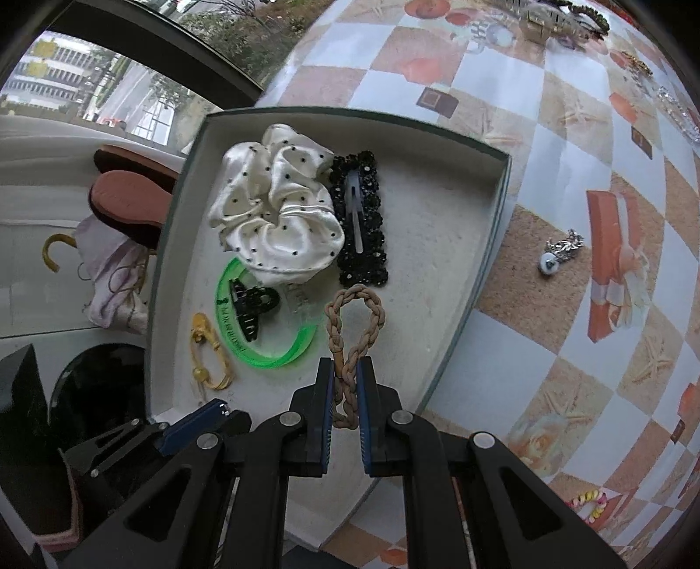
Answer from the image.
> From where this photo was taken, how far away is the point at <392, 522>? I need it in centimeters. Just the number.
15.8
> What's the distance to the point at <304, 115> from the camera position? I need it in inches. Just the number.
5.2
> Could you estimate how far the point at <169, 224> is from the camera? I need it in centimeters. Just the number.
17.5
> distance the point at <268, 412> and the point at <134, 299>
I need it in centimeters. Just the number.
42.9
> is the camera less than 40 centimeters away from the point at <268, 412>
yes
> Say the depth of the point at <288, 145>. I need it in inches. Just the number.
5.1
